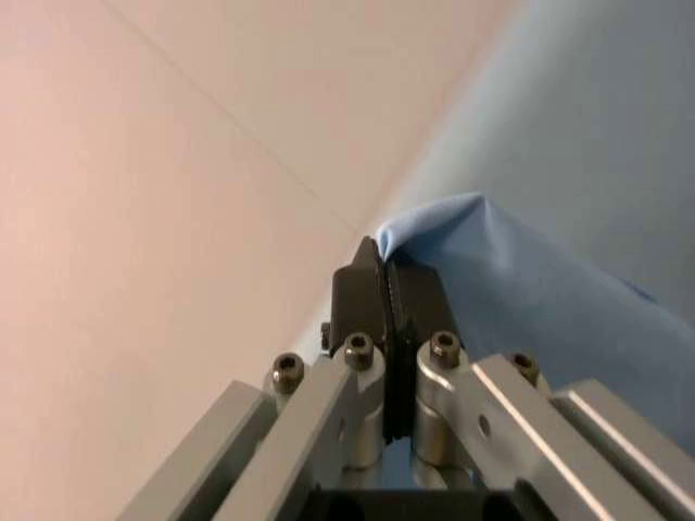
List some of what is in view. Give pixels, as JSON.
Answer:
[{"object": "blue shirt", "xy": [521, 293]}]

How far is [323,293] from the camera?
0.645m
